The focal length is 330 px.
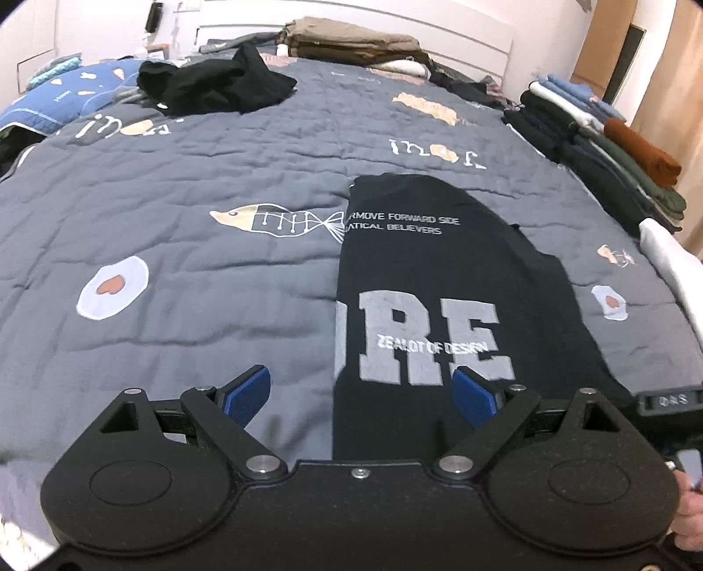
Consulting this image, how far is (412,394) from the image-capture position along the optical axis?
0.645 feet

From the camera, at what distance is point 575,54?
1.428 meters

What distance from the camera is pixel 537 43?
1.412 metres

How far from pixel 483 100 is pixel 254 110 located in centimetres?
105.3

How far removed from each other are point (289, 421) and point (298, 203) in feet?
0.769

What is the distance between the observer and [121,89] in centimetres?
44.9

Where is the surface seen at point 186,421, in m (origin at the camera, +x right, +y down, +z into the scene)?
(-0.052, 0.040, 0.084)

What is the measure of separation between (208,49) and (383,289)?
63.62 inches

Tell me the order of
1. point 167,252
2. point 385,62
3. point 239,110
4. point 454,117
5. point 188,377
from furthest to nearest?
1. point 385,62
2. point 454,117
3. point 239,110
4. point 167,252
5. point 188,377

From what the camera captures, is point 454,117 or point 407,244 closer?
point 407,244

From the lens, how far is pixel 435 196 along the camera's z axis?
1.066 ft

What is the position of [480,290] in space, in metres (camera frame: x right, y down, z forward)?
(0.101, 0.000, 0.264)

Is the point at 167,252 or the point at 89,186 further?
the point at 89,186

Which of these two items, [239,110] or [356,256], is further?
[239,110]

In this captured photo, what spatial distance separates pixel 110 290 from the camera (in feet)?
0.685

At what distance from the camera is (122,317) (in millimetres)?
196

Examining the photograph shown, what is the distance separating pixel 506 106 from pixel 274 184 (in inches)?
57.63

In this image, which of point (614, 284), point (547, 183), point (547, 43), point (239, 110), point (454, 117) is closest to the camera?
point (614, 284)

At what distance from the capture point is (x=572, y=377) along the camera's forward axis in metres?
0.219

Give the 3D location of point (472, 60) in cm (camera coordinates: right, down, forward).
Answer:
(64.7, -131.6, 147.0)

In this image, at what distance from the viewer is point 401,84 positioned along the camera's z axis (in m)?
1.028

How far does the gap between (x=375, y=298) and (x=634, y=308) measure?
0.415 metres

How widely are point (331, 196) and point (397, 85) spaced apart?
88.3cm
